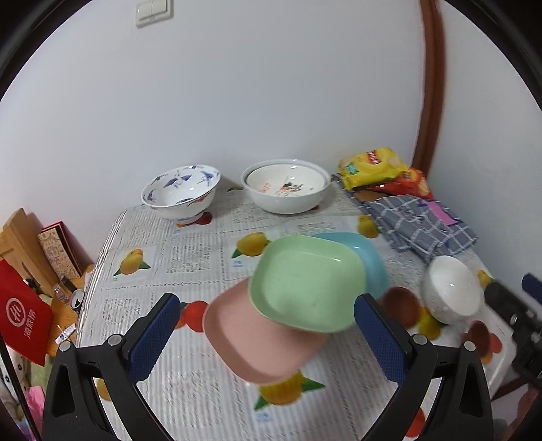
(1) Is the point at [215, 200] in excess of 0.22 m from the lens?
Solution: Yes
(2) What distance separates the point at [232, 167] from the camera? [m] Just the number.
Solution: 0.512
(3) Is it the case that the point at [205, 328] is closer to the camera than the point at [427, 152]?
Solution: Yes
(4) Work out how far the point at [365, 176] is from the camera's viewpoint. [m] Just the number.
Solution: 0.466
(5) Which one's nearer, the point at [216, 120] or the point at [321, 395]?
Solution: point at [321, 395]
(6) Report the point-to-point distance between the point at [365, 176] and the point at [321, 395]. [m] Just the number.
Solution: 0.471
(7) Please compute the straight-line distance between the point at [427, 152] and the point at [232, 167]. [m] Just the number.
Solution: 0.664
